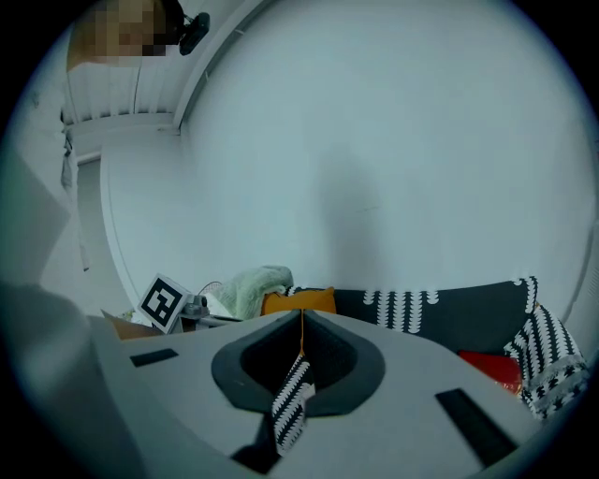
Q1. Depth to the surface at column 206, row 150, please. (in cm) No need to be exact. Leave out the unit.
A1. 106

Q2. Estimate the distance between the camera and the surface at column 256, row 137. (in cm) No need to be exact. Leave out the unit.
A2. 72

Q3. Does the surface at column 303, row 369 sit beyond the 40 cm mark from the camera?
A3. Yes.

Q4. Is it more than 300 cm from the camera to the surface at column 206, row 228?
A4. No.

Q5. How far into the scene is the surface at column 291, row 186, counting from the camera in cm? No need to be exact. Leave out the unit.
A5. 68

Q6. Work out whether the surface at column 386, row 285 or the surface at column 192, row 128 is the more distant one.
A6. surface at column 192, row 128

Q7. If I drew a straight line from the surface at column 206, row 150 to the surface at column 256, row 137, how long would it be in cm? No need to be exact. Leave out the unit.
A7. 76

